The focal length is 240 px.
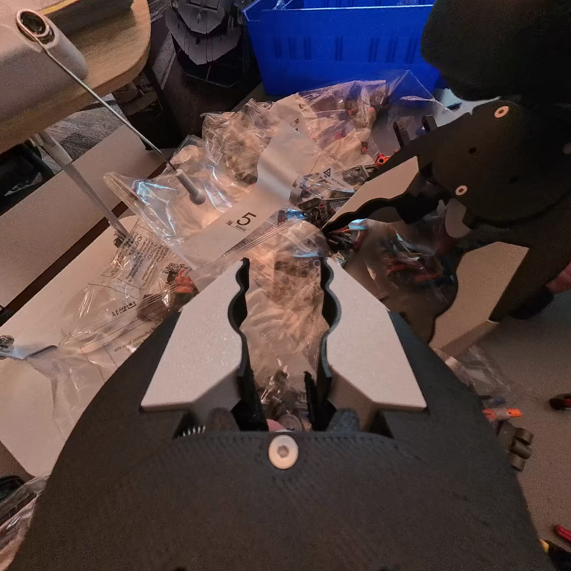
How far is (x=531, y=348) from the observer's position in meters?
0.18

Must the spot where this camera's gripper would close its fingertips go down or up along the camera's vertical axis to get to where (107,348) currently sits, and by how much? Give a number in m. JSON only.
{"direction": "down", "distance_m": 0.070}

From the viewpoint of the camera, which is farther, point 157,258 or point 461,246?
point 157,258

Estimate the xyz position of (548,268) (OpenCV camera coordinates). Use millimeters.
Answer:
(124, -8, 113)

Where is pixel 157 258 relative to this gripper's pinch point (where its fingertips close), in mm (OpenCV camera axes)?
(-122, -10, 77)

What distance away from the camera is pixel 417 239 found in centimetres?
23.2

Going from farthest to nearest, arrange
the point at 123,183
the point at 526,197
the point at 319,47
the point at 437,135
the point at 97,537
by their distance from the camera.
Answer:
1. the point at 319,47
2. the point at 123,183
3. the point at 437,135
4. the point at 526,197
5. the point at 97,537

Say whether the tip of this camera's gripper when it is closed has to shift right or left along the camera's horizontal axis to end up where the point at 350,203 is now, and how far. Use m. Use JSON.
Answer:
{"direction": "right", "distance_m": 0.056}

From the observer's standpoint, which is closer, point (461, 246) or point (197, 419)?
point (197, 419)

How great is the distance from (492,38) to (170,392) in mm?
133

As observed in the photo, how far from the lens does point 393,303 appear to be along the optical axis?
0.21 meters

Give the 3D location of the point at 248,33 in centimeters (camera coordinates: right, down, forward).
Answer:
(-5.9, -40.4, 38.4)

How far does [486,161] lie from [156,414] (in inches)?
7.43

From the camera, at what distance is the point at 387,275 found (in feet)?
0.73

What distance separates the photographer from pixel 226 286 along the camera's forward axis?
10.6cm

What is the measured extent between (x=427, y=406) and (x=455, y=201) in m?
0.14

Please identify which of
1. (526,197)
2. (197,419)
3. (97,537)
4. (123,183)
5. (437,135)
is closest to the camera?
(97,537)

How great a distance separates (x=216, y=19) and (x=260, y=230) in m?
0.34

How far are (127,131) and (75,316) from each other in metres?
0.36

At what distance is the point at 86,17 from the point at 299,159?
0.18 m

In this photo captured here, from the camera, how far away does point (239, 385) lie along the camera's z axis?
7.2 cm

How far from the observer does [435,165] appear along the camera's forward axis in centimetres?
15.2

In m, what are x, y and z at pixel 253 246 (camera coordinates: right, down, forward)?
(-0.029, -0.036, 0.220)

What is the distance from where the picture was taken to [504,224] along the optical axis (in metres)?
0.13

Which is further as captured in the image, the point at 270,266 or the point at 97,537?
the point at 270,266

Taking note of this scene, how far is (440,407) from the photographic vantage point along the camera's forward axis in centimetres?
6.1

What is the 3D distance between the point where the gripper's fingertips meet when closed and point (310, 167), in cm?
15.3
